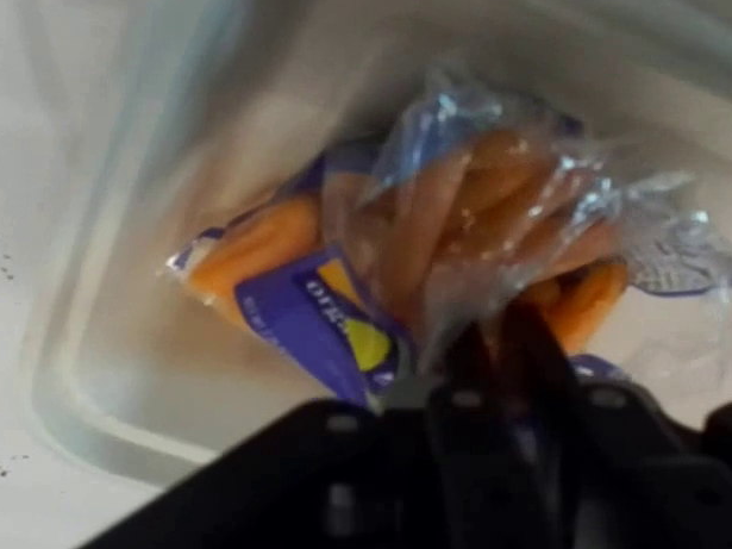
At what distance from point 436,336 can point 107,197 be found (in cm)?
9.1

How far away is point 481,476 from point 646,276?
0.09 metres

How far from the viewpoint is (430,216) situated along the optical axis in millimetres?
156

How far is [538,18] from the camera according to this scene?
0.524 feet

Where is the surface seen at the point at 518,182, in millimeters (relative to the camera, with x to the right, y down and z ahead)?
(27, -16, 158)

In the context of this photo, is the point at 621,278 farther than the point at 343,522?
Yes

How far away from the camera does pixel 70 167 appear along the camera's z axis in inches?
7.76

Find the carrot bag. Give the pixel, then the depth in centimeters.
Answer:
(461, 213), 15.9 centimeters

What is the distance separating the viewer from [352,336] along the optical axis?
0.575ft

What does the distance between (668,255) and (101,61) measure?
11.9 centimetres

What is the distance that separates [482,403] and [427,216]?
41 millimetres

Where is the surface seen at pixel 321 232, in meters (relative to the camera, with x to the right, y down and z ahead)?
(-0.009, -0.008, 0.173)

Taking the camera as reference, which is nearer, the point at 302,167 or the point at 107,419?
the point at 302,167

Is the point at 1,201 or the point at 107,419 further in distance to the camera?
the point at 107,419

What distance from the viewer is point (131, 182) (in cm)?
19.9

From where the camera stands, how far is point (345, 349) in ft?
0.58

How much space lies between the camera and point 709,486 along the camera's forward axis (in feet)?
0.33

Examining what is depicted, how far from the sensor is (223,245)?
188 mm
